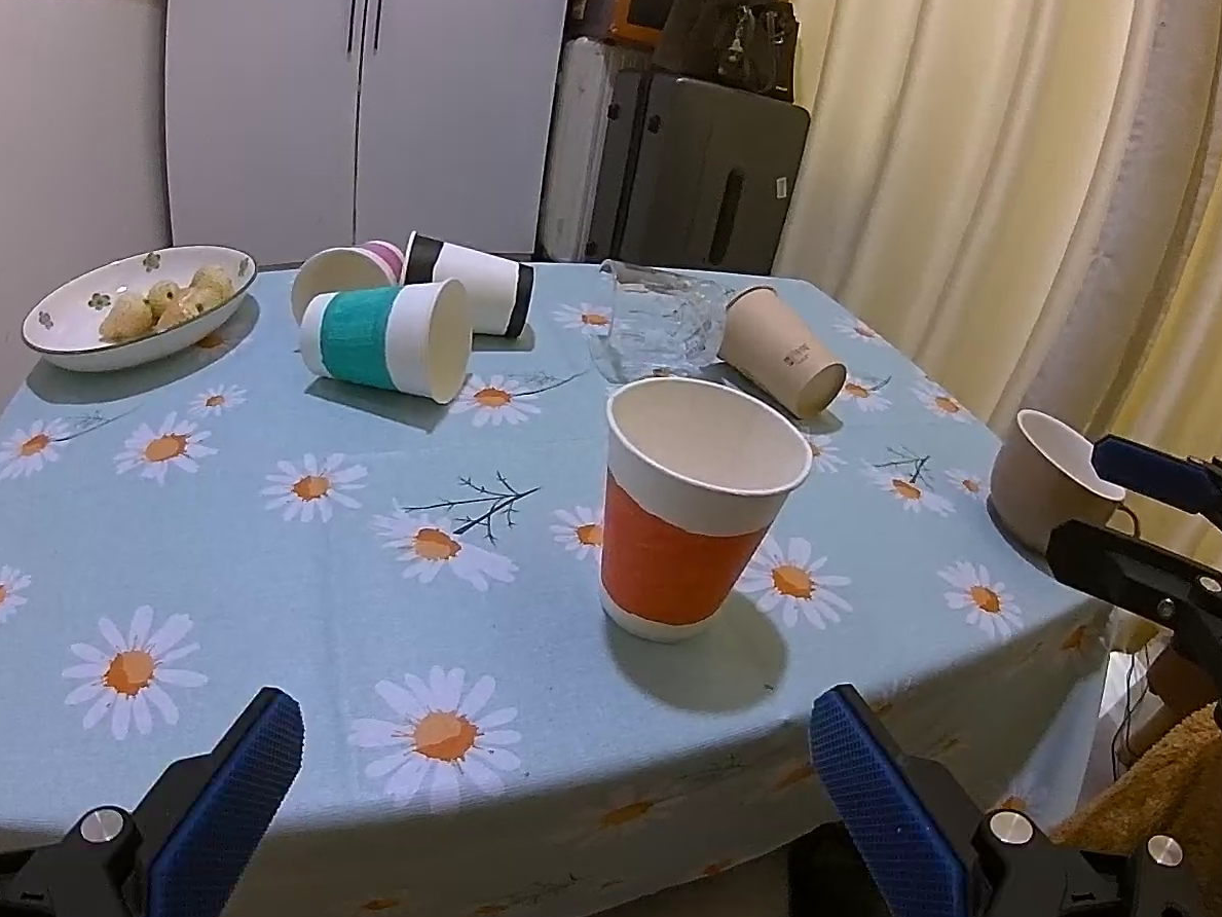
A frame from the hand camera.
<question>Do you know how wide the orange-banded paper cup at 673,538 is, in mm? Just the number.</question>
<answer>63</answer>
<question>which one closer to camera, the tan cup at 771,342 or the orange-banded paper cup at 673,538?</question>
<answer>orange-banded paper cup</answer>
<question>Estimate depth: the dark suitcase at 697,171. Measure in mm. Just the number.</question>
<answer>1142</answer>
